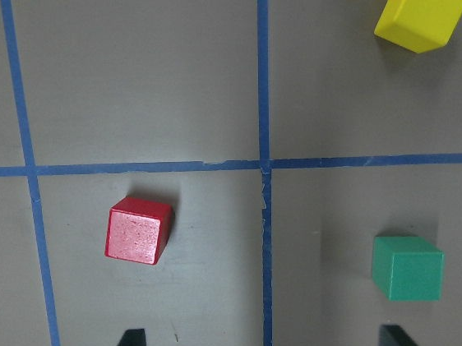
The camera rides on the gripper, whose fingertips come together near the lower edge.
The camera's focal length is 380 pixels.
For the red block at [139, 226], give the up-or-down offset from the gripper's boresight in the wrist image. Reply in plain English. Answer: Relative to where the jaws point in the wrist view, the red block at [139, 226] is 1.1 centimetres up.
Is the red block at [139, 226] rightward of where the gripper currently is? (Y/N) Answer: N.
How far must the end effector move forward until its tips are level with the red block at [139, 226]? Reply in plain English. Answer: The forward offset of the red block at [139, 226] from the gripper's fingertips along the tool axis is 19.0 centimetres.
